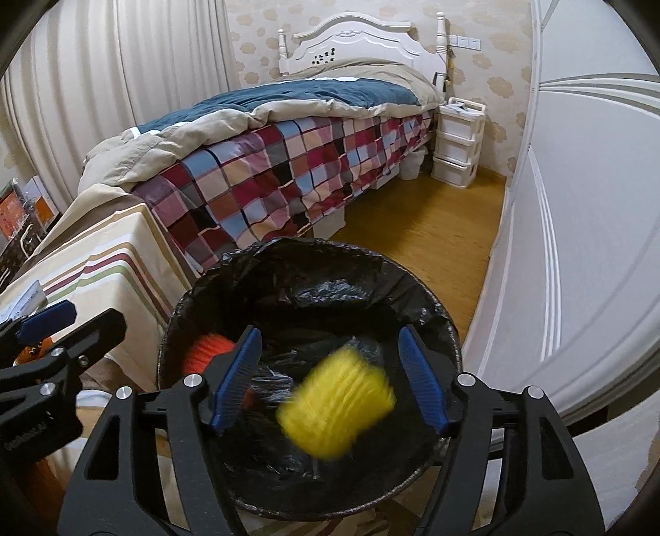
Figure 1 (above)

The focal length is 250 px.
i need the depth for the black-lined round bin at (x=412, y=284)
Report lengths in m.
0.237
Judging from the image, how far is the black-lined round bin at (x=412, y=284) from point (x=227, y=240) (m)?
0.478
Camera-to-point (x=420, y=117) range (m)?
1.221
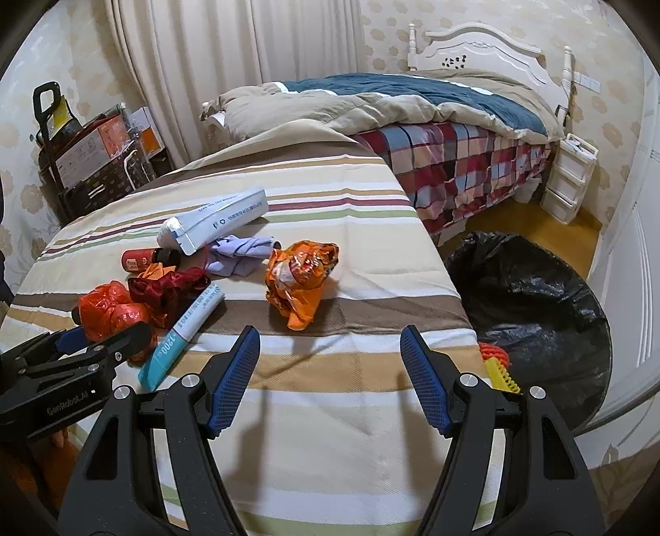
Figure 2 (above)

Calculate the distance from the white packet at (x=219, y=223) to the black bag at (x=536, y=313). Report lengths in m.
0.411
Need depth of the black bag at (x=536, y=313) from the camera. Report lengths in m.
0.275
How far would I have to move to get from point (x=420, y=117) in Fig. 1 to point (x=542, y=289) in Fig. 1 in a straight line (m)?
1.337
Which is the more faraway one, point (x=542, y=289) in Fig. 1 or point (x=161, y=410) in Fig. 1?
point (x=542, y=289) in Fig. 1
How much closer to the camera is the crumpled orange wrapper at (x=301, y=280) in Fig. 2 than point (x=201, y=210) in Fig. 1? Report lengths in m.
0.356
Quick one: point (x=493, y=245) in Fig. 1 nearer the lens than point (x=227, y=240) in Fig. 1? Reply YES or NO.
NO.
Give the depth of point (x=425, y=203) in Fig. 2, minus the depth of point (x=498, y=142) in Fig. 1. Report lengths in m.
-0.739
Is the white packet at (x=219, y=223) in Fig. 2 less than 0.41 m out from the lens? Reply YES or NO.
YES.
